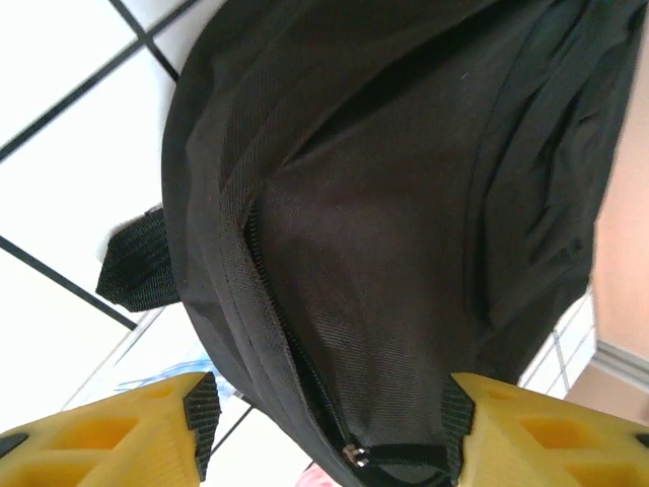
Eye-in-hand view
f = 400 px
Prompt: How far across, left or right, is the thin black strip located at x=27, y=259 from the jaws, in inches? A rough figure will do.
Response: Roughly 5 in left for the thin black strip located at x=27, y=259.

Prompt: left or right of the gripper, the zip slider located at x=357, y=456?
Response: Right!

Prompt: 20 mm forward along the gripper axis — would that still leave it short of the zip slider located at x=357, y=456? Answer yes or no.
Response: Yes.

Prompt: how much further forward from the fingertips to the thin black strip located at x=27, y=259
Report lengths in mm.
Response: The thin black strip located at x=27, y=259 is 79 mm ahead.

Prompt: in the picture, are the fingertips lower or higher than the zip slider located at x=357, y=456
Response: The fingertips are higher in the picture.

